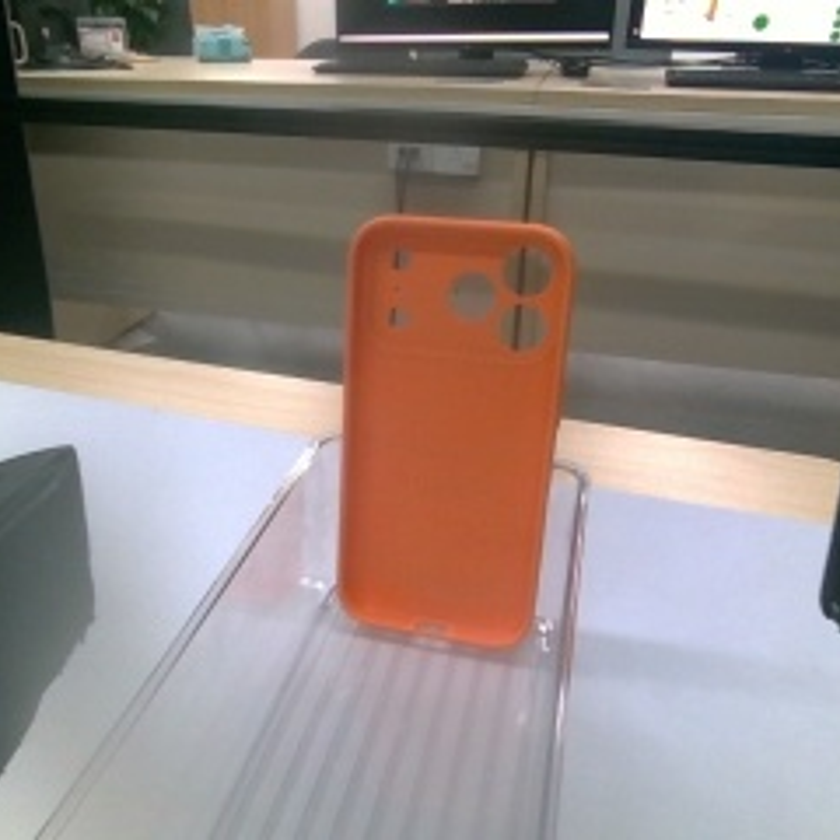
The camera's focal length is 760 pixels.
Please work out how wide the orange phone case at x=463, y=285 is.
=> ~7.4 cm
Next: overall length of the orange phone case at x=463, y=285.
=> ~15.3 cm
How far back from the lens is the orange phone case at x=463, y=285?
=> ~25.7 cm
